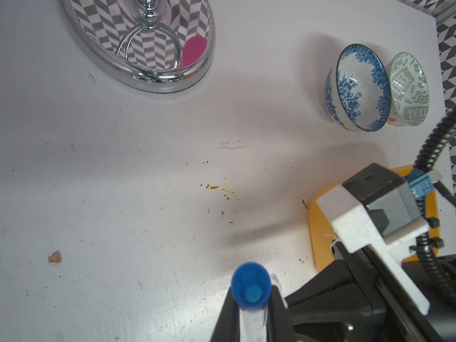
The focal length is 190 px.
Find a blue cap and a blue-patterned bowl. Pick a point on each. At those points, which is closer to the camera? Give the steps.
Blue cap: pixel (251, 280), depth ≈ 7.6 cm
Blue-patterned bowl: pixel (357, 94), depth ≈ 33.8 cm
Depths: 7.6 < 33.8
Answer: blue cap
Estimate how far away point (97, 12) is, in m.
0.190
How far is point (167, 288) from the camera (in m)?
0.216
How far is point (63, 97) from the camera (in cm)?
18.8
